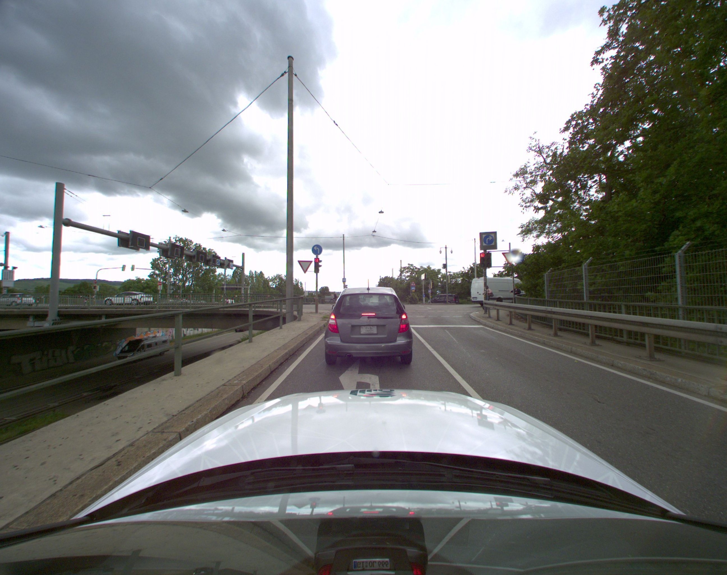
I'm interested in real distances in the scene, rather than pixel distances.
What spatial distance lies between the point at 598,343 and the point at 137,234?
29.2m

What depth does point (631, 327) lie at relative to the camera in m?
5.47

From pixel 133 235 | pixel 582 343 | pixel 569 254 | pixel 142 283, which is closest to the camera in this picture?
pixel 582 343

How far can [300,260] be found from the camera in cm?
1523

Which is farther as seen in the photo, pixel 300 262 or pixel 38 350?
pixel 38 350

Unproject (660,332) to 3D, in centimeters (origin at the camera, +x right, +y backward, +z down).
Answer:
(527, -491, 83)

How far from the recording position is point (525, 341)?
25.3ft

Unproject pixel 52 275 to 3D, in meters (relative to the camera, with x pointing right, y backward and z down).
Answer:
(-19.20, -16.53, -0.66)

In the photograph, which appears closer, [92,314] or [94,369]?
[92,314]

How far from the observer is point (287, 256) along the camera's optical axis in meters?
11.7

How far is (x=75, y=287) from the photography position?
48182mm

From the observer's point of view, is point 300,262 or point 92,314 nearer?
point 300,262

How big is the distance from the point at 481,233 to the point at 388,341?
1256cm

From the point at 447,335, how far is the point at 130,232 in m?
25.4

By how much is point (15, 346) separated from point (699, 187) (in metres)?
47.5

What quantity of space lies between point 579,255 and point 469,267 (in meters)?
39.3

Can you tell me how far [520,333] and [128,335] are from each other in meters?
49.0

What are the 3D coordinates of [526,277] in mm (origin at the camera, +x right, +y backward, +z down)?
(9007, -15479, -462)

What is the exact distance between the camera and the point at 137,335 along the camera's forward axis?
40.3 meters

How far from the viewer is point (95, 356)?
33.6 m

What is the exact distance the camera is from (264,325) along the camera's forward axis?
18.3 meters

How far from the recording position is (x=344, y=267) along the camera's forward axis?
46601 mm

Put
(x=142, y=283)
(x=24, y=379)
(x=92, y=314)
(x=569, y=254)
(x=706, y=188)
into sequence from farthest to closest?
(x=142, y=283) → (x=24, y=379) → (x=92, y=314) → (x=569, y=254) → (x=706, y=188)
